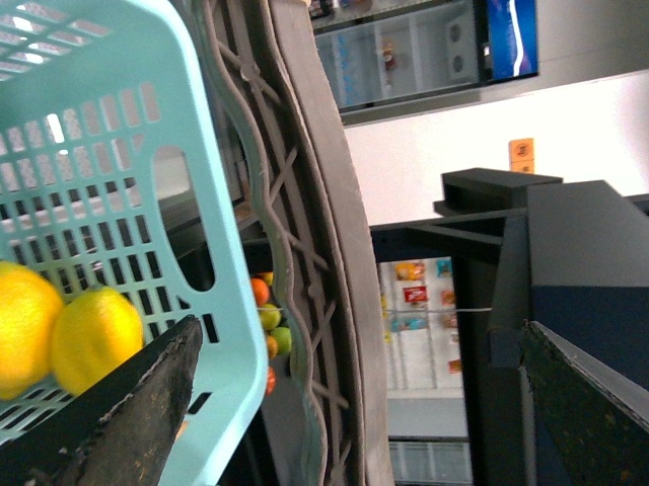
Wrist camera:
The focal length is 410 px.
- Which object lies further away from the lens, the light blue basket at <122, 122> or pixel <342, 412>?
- the light blue basket at <122, 122>
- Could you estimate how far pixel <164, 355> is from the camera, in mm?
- 81 mm
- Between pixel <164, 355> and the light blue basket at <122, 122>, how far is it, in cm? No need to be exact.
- 25 cm
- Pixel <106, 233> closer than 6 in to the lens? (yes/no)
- no
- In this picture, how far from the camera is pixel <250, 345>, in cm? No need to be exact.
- 31 cm
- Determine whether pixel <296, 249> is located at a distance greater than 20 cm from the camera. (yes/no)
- no
